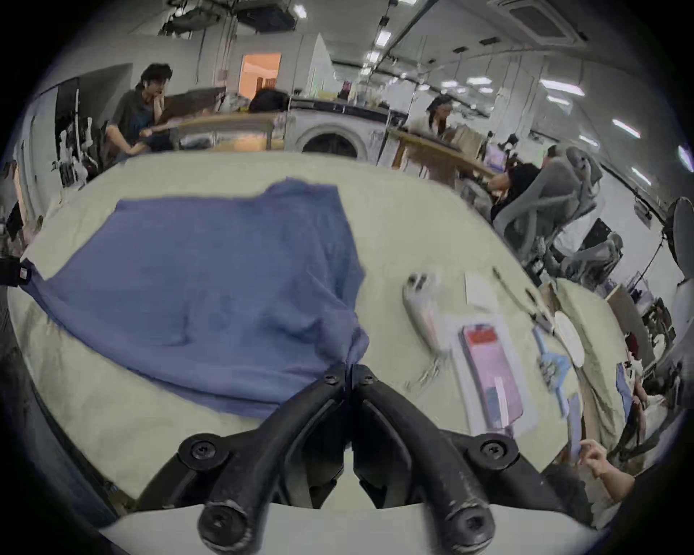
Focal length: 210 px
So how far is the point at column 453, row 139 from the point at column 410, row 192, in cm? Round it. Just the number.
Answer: 99
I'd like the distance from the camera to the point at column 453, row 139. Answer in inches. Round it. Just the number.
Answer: 45
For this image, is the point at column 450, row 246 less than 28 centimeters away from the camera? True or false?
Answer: false
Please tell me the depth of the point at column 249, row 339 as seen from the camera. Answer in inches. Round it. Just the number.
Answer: 8
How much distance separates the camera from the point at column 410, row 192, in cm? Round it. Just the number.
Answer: 68
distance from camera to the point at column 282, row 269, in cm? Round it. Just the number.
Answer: 28
